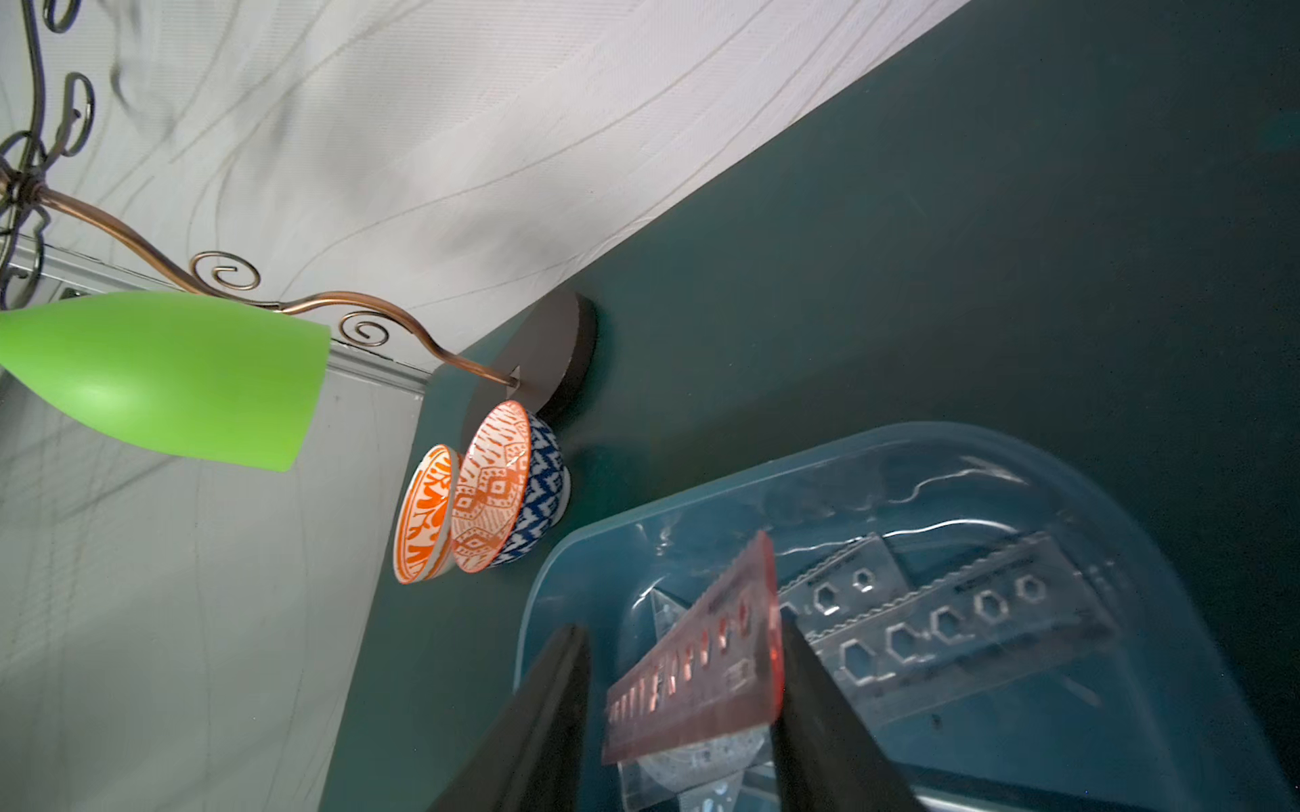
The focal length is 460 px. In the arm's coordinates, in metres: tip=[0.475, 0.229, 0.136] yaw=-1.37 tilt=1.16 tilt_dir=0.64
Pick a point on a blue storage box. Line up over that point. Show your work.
Blue storage box: pixel (634, 520)
Where the gripper would land: (714, 664)
Offset right in the image ≈ -0.084 m
Offset up in the image ≈ 0.058 m
Image right, in the arm's axes = (cos(yaw), sin(yaw)) = (cos(-1.37), sin(-1.37)) = (0.199, -0.980)
Image up, in the arm's axes = (-sin(yaw), cos(yaw)) = (0.980, 0.199)
Move = offset right · image right + offset up · image up = -0.084 · (0.199, -0.980) + 0.058 · (0.980, 0.199) = (0.040, 0.094) m
Goal = tip + move = (0.475, 0.229) + (0.040, 0.094) = (0.515, 0.323) m
Length of the move = √(0.040² + 0.094²) = 0.102 m
Lined up to begin with (within 0.02 m)? 0.102 ≥ 0.02, so no
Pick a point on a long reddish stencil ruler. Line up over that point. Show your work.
Long reddish stencil ruler: pixel (692, 675)
Where the gripper would land: (714, 664)
Offset right in the image ≈ -0.012 m
Offset up in the image ≈ -0.003 m
Image right, in the arm's axes = (cos(yaw), sin(yaw)) = (cos(-1.37), sin(-1.37)) = (0.199, -0.980)
Image up, in the arm's axes = (-sin(yaw), cos(yaw)) = (0.980, 0.199)
Move = offset right · image right + offset up · image up = -0.012 · (0.199, -0.980) + (-0.003) · (0.980, 0.199) = (-0.005, 0.011) m
Goal = tip + move = (0.475, 0.229) + (-0.005, 0.011) = (0.470, 0.240) m
Length of the move = √((-0.005)² + 0.011²) = 0.012 m
Lined up to begin with (within 0.02 m)? 0.012 < 0.02, so yes
